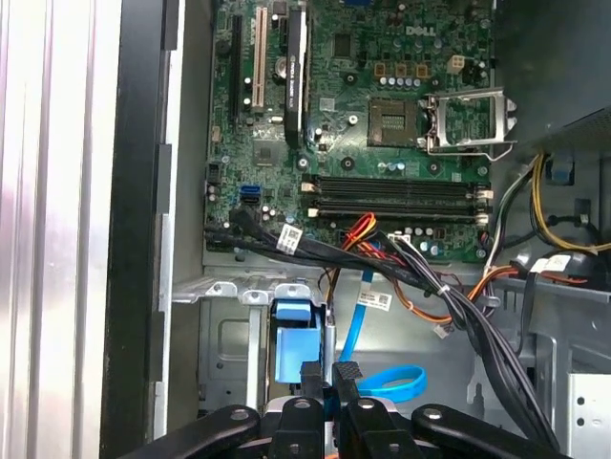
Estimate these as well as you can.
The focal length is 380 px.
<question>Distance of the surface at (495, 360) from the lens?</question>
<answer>22.8 centimetres</answer>
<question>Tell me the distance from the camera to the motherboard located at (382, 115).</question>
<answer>32.8 centimetres</answer>
